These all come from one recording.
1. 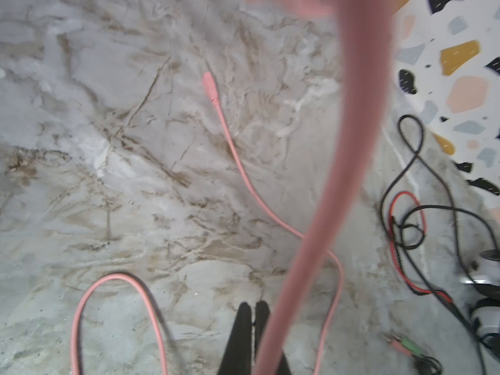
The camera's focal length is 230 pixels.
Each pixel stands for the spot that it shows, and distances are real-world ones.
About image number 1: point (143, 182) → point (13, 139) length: 106 mm
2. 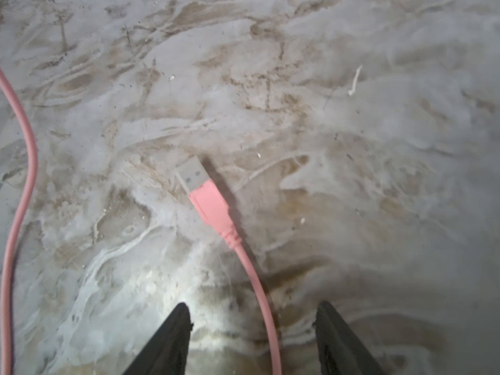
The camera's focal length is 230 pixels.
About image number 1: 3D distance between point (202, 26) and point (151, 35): 61 mm
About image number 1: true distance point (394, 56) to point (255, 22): 265 mm
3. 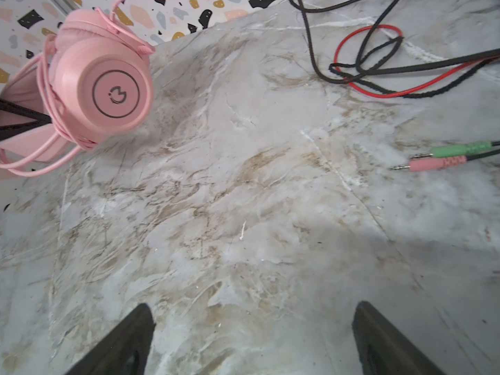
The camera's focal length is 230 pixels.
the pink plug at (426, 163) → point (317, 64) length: 183 mm
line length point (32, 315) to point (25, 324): 13 mm
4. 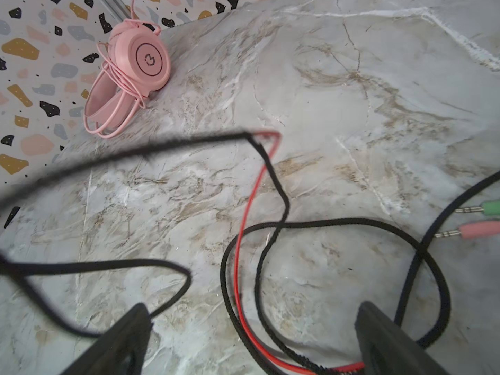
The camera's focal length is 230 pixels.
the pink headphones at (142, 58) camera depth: 415 mm
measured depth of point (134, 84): 420 mm
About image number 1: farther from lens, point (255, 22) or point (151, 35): point (255, 22)
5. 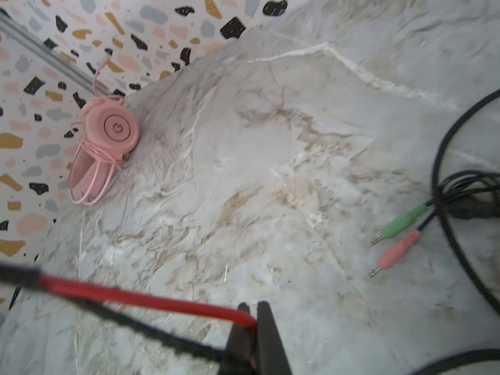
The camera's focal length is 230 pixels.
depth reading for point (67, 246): 514 mm
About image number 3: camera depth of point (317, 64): 293 mm
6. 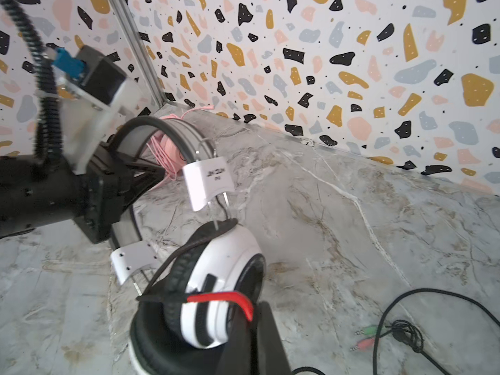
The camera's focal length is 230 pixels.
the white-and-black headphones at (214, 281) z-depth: 182 mm
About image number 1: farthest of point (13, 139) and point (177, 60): point (177, 60)
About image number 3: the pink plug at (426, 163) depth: 175 mm
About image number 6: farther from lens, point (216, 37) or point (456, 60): point (216, 37)
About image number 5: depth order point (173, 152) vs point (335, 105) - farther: point (173, 152)
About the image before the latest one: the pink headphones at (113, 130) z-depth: 475 mm
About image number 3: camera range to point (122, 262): 283 mm
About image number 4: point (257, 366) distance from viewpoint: 179 mm
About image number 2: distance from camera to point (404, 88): 119 mm
